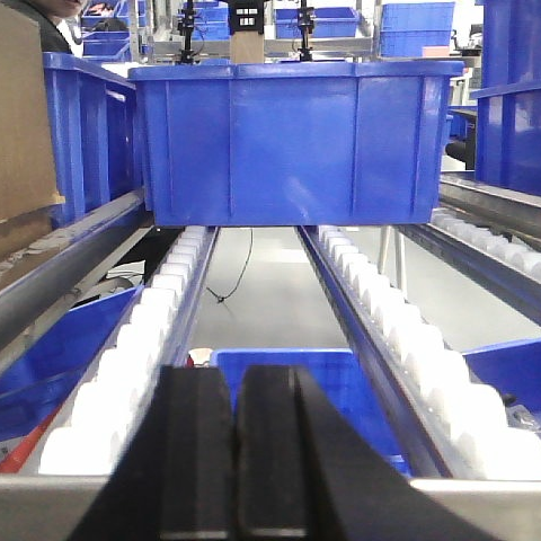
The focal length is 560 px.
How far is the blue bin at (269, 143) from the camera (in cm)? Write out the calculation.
Physical span ≈ 32.4 cm
Opposite edges: (147, 146), (441, 141)
Apparent span = √((441 − 147)² + (146 − 141)²) = 294 px
Depth = focal length × physical span / apparent span = 560 × 32.4 / 294 = 61.7 cm
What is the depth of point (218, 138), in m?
0.619
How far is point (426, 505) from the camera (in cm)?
6.8
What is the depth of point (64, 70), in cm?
51.0
